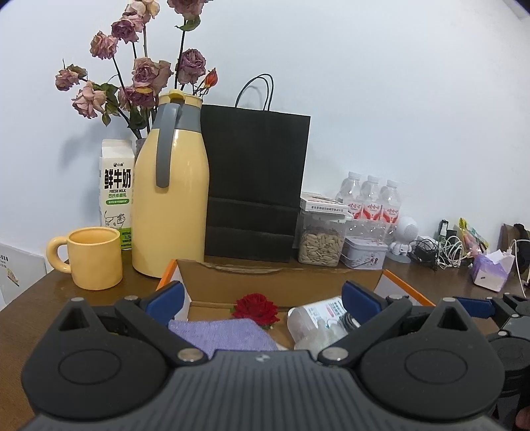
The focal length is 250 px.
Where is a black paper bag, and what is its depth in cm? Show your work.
Pixel: (252, 186)
Opposite edges: (242, 259), (256, 109)
Size in pixels = √((256 - 242)² + (259 - 109)²) = 151 px
Actual size ≈ 32.6 cm
Depth = focal length × actual size / size in pixels = 250 × 32.6 / 151 = 54.0 cm
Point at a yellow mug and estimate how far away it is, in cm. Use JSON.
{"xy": [94, 257], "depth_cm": 29.9}
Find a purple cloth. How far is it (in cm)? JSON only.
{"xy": [225, 333], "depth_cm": 23.1}
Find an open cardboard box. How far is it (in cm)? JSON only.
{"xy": [275, 277], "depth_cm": 34.0}
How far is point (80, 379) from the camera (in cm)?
3.8
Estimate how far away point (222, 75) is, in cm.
55.2
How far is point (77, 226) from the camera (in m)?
0.60
